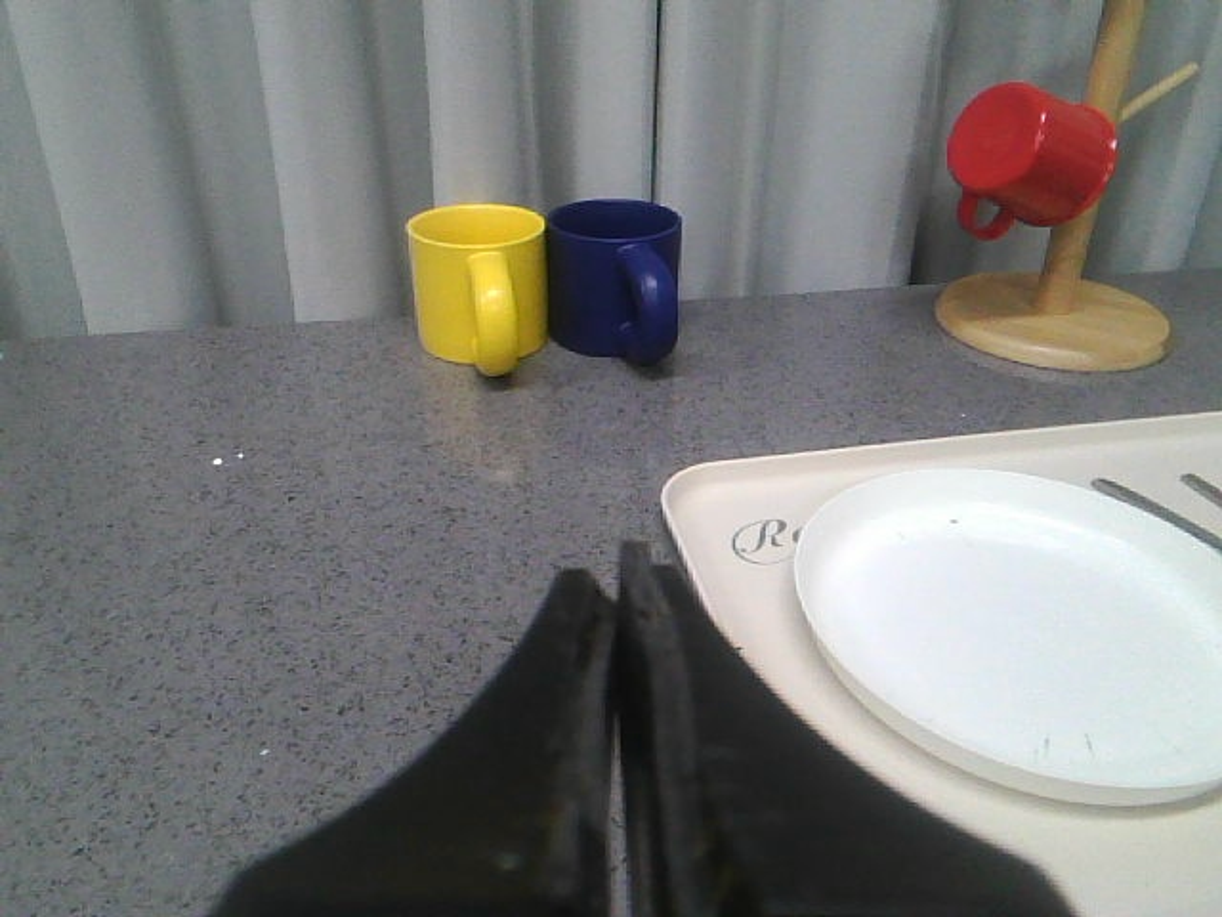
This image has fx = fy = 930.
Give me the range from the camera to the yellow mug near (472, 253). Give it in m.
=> Around 0.562 meters.
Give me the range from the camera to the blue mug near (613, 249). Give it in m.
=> About 0.571 meters from the camera.
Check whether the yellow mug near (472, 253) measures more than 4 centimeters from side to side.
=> yes
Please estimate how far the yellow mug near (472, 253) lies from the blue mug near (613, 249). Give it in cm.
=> I get 8.5 centimeters.
